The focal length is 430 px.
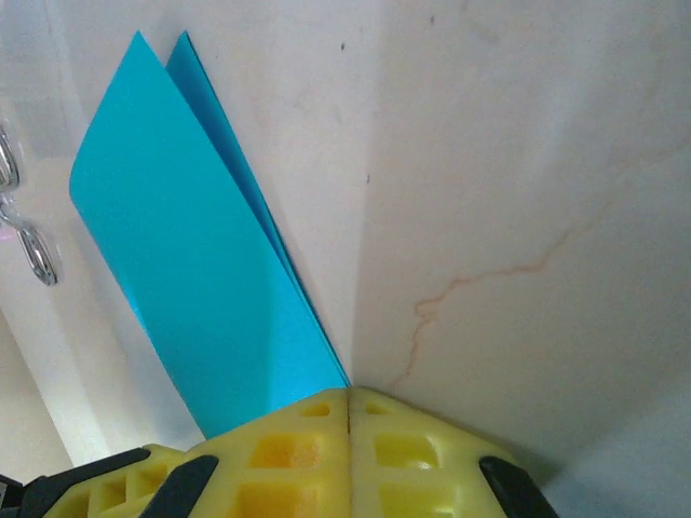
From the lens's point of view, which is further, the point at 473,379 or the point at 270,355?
the point at 270,355

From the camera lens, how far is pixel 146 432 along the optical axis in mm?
237

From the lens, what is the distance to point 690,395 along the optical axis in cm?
4.9

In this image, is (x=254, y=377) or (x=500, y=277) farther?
(x=254, y=377)

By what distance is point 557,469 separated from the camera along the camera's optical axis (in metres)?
0.064

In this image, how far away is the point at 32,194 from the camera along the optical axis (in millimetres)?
243

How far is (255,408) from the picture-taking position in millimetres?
127

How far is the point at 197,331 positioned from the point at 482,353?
0.323ft

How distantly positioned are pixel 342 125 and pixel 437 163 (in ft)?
0.062

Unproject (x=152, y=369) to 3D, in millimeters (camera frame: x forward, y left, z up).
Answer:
(191, 86, -50)

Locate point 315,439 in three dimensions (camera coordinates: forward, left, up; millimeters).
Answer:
(71, 5, -30)

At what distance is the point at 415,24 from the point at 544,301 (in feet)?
0.136

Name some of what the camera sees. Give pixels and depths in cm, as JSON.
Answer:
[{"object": "paper", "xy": [183, 270], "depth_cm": 12.8}]

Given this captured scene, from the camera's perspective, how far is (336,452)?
0.214ft

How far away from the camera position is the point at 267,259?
0.097 metres

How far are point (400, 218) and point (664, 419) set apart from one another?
44 mm

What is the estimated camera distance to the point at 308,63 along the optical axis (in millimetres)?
72

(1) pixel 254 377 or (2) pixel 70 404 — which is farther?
(2) pixel 70 404
